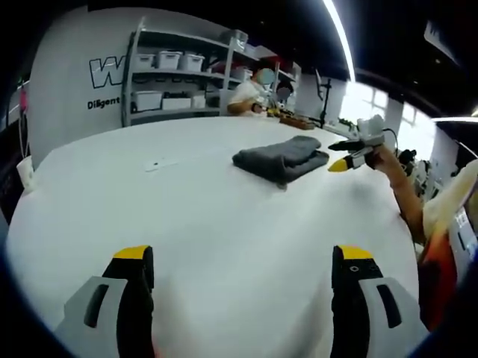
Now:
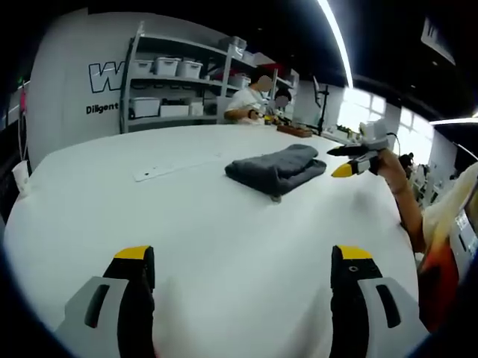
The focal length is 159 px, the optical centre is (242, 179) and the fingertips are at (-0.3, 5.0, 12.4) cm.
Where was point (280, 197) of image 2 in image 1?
[286, 185]
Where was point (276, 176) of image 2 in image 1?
[282, 164]
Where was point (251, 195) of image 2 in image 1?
[257, 185]
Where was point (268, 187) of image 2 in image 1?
[274, 176]
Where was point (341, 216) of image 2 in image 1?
[343, 206]
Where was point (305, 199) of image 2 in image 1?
[309, 189]
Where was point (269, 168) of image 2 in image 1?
[276, 158]
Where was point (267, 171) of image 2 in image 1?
[274, 160]
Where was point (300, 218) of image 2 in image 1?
[305, 206]
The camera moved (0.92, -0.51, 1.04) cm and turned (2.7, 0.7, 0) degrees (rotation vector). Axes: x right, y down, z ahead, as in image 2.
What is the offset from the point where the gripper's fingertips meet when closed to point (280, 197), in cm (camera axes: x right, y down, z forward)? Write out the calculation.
Same point in image 1: (286, 185)
Lens distortion: small
Without the rotation = (286, 185) rotated by (-2.7, -0.7, 0) degrees = (284, 192)
Disparity in y = 192 - 197 = -5 px, too small to triangulate
Depth ~ 30.2 cm
Right of the camera ~ 7.4 cm
Down from the camera ~ 3.5 cm
From the fingertips = (right, down, depth) - fingertips = (7.4, 3.5, 30.2) - (-0.3, 5.0, 12.4) = (7.7, -1.5, 17.8) cm
Would the fingertips close on that exact spot? no
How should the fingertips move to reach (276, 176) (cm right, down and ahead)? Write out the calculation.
Same point in image 1: (282, 164)
Lens distortion: small
Without the rotation = (282, 164) rotated by (-2.7, -0.7, 0) degrees = (280, 172)
Disparity in x = 280 - 276 = 4 px, too small to triangulate
Depth ~ 28.9 cm
Right of the camera = (x - centre x) * depth / focal length = (276 - 242) * 28.9 / 159 = 6.2 cm
Down from the camera = (y - centre y) * depth / focal length = (176 - 179) * 28.9 / 159 = -0.5 cm
From the fingertips = (right, down, depth) - fingertips = (6.2, -0.5, 28.9) - (-0.3, 5.0, 12.4) = (6.5, -5.5, 16.5) cm
Would the fingertips close on that exact spot? no
